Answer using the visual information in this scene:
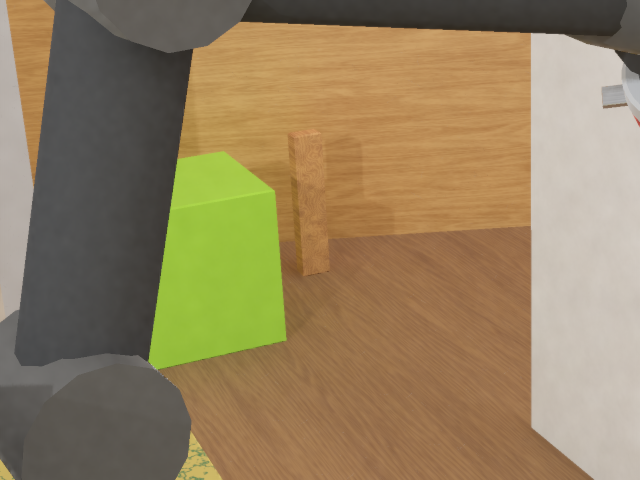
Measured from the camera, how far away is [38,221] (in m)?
0.702

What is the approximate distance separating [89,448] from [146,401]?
0.135 ft

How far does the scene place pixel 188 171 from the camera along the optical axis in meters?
3.085

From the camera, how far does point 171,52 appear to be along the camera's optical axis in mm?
661

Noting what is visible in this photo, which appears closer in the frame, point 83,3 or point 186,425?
point 83,3

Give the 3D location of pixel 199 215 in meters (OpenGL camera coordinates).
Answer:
(-0.277, 0.056, -2.857)

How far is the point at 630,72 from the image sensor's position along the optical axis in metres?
0.865

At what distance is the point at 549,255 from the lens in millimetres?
2375

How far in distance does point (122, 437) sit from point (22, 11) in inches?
115.03

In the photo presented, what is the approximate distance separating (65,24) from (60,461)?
0.792ft

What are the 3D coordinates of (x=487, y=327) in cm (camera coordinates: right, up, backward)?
(41.1, -21.5, -305.3)

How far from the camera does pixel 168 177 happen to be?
2.327 feet

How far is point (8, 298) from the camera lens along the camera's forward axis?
2.762m

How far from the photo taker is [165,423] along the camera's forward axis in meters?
0.723

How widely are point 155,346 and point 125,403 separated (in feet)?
7.326

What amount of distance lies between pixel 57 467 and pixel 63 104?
202 mm

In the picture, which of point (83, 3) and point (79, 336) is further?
point (79, 336)

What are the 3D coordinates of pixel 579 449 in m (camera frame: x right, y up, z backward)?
(0.502, -0.405, -2.406)

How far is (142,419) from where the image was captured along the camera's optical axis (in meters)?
0.714

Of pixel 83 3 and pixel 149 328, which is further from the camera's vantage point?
pixel 149 328
